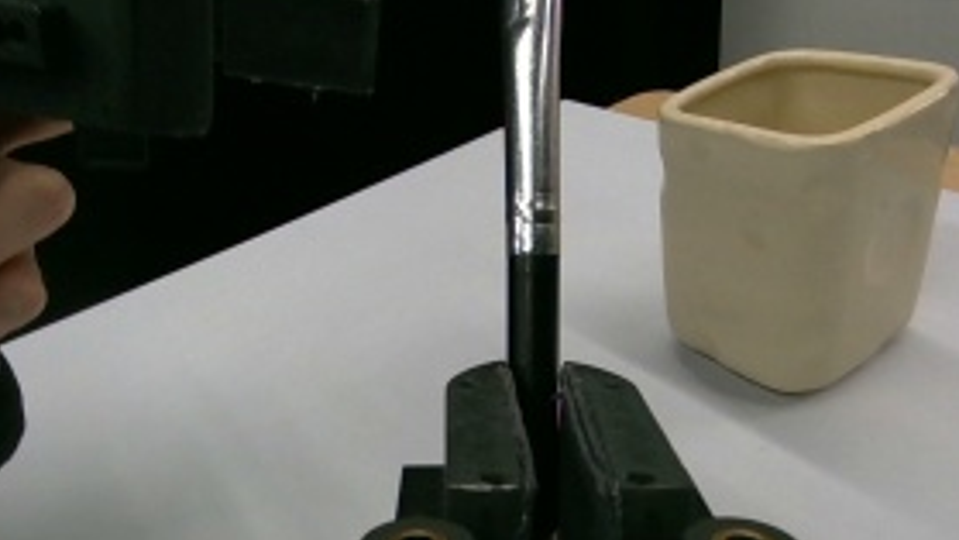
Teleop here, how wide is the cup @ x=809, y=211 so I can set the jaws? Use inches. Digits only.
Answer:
3.8
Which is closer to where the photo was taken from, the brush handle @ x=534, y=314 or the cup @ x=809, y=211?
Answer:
brush handle
